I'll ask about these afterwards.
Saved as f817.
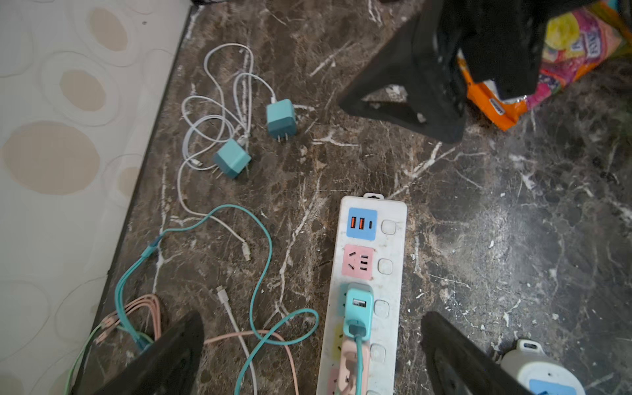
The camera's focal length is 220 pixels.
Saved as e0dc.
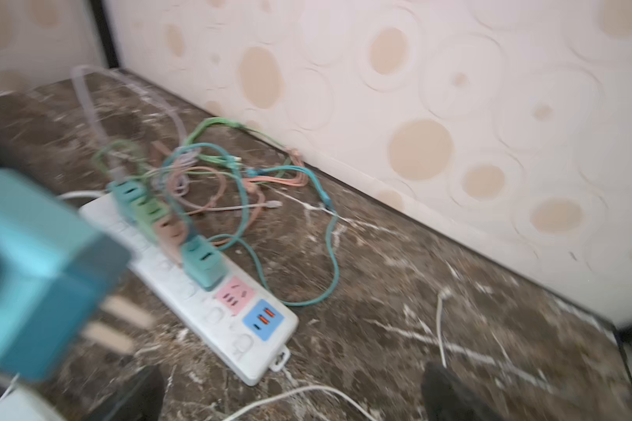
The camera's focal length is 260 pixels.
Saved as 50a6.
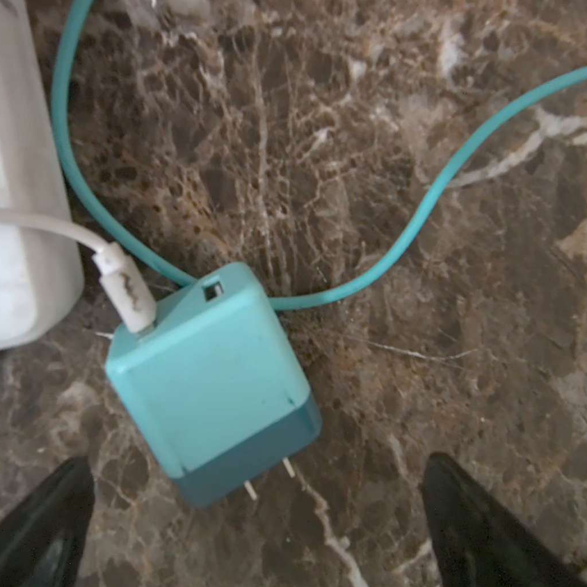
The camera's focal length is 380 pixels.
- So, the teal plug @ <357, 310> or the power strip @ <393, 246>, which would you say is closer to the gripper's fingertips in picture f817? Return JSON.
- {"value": "teal plug"}
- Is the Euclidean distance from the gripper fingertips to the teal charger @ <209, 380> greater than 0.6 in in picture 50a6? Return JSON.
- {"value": true}
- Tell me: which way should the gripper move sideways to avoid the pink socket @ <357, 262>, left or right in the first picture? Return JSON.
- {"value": "left"}
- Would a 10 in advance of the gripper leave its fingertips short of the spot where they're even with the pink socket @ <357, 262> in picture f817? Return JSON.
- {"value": false}
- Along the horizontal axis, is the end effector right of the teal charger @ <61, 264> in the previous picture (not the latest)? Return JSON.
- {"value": true}
